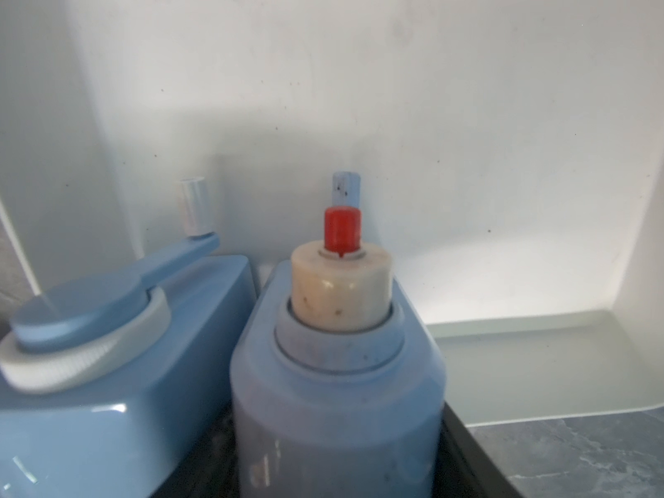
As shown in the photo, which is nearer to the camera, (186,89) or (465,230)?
(186,89)

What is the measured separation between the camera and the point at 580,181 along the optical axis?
5.16 inches

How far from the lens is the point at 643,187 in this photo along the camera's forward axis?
134 millimetres

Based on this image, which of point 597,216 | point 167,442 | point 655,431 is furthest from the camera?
point 655,431

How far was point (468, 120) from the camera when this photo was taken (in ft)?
0.391

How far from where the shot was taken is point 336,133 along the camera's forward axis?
0.119m

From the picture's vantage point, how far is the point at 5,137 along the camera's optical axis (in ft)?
0.297

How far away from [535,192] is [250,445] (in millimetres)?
149

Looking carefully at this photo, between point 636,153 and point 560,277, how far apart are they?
0.063m

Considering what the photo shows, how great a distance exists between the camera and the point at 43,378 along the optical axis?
0.212 ft

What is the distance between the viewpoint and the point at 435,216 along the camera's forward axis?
0.133m

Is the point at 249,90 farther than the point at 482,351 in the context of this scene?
No

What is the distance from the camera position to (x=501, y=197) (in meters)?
0.132

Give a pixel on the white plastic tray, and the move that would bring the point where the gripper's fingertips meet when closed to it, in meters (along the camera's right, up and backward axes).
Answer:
(657, 215), offset (0.157, 0.064, -0.038)

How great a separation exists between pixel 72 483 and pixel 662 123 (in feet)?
0.805

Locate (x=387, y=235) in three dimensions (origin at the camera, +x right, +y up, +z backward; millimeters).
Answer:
(27, 6, -135)

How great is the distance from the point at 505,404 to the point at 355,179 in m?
0.122

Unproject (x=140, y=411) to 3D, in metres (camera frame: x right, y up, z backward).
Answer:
(-0.043, -0.034, -0.064)
